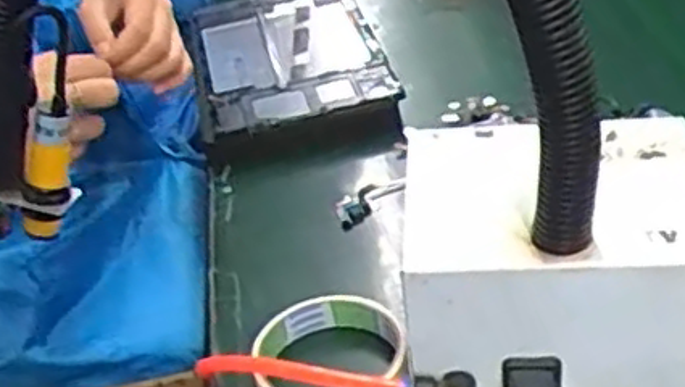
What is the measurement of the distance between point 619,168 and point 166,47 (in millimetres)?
335

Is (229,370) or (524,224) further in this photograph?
(229,370)

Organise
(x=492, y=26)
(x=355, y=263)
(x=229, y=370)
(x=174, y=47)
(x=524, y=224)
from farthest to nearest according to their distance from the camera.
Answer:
(x=492, y=26) > (x=174, y=47) > (x=355, y=263) > (x=229, y=370) > (x=524, y=224)

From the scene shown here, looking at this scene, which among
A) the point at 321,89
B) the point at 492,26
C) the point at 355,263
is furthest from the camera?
the point at 492,26

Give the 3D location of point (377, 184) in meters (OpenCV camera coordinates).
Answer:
(0.026, -0.006, 0.690)

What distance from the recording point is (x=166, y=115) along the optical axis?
1124 mm

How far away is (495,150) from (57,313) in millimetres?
403

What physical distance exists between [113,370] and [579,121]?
495 mm

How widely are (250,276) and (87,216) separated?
0.213 metres

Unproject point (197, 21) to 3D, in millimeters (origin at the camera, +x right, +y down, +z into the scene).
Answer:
(-132, -157, 865)

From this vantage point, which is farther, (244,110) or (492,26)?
(492,26)

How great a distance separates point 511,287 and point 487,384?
63 mm

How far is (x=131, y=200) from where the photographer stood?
33.60 inches

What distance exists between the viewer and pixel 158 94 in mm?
1092

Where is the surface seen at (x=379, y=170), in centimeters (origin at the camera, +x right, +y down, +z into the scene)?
(2.8, -1.7, 70.4)

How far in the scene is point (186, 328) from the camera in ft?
2.621

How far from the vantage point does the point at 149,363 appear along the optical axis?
0.779 m

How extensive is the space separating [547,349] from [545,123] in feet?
0.409

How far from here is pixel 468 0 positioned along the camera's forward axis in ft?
2.996

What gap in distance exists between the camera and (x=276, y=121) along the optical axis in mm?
740

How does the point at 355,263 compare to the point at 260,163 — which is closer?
the point at 355,263

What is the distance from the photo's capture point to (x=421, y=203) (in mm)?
494

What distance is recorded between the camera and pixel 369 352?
557mm
